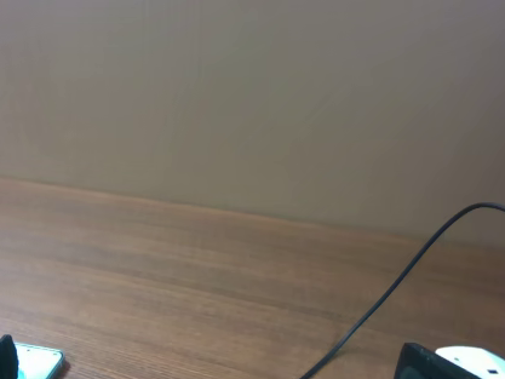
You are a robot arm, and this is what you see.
With 23 cm more along my pointing direction, would I still be short of the phone? Write 1 for yes and 0 for no.
0
How far do I need to slide sideways to line up with the phone? Tell me briefly.
The arm's lateral step to align the jaws with the phone is 14.3 cm left.
